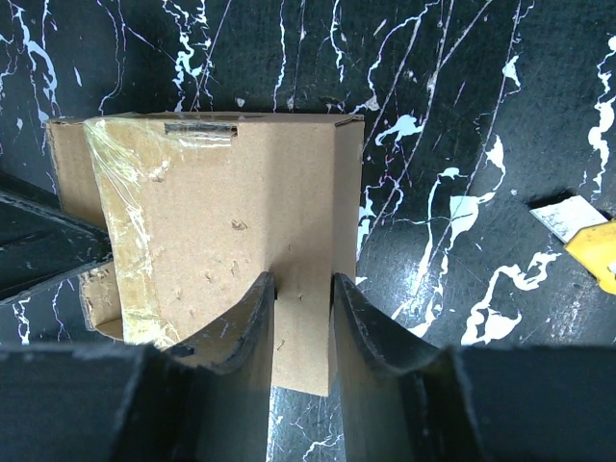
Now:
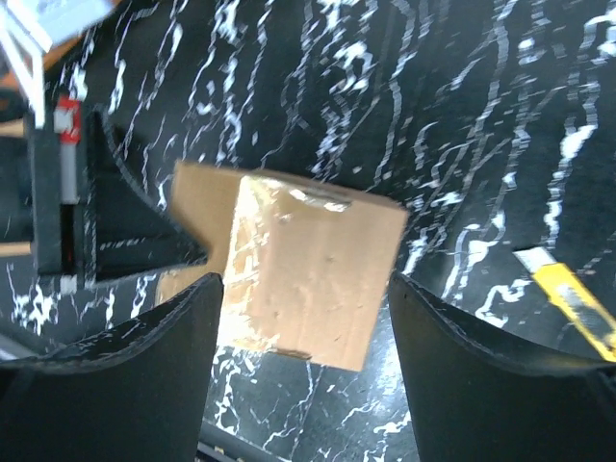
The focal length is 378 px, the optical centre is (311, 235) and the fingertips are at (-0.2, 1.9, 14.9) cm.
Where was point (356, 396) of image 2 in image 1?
[314, 428]
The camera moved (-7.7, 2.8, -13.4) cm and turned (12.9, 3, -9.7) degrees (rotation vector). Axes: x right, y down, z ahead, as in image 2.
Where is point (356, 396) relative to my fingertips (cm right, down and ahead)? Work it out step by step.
In image 1: (314, 428)
Lens distortion: small
With the camera's turn undone = (314, 428) rotated by (-12.9, -3, 9.7) degrees = (247, 548)
Parallax in y = 548 - 396 = 152 px
Pixels from centre = 548 - 235 = 313 px
Depth = (focal length · move down - pixels from centre · move ahead) / parallax = (378 · 2.8 - 313 · (-13.4)) / 152 = (1058.4 - (-4194.2)) / 152 = 5252.6 / 152 = 34.6 cm
Right of the camera = (x - centre x) · depth / focal length = (356 - 311) · 34.6 / 378 = 4.1 cm
Down from the camera = (y - centre y) · depth / focal length = (396 - 235) · 34.6 / 378 = 14.7 cm
From the fingertips = (right, down, depth) - fingertips = (4.1, 14.7, 34.6) - (-0.2, 1.9, 14.9) = (4.3, 12.8, 19.7) cm
Between the fingers? no
